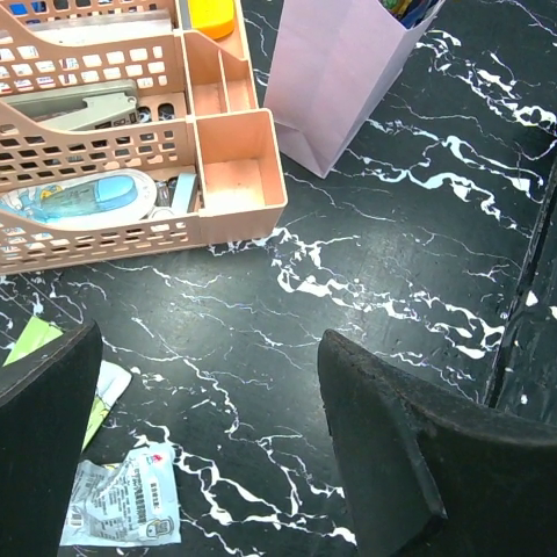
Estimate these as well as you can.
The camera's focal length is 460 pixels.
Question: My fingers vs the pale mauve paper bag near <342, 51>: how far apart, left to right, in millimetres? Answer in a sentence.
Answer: To line the gripper up with the pale mauve paper bag near <342, 51>, it needs to move 86 millimetres right.

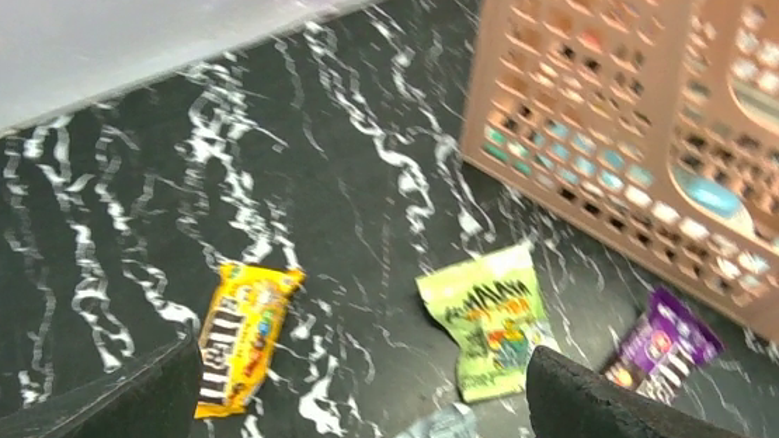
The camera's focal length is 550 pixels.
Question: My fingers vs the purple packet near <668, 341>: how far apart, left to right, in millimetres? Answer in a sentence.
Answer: To line the gripper up with the purple packet near <668, 341>, it needs to move 208 millimetres right.

